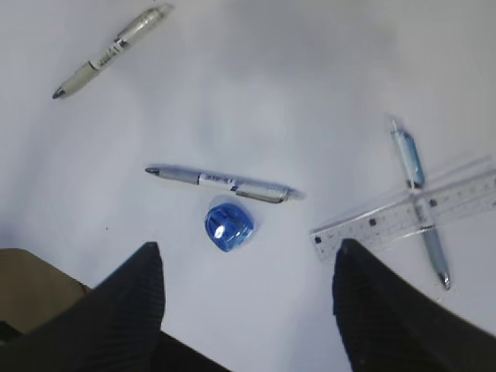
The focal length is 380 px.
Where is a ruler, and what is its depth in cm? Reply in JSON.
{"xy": [470, 197], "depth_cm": 31.2}
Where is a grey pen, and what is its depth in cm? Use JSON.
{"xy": [404, 141], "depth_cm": 31.8}
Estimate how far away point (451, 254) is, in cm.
31.7
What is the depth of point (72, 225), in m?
0.40
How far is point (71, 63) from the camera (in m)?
0.39
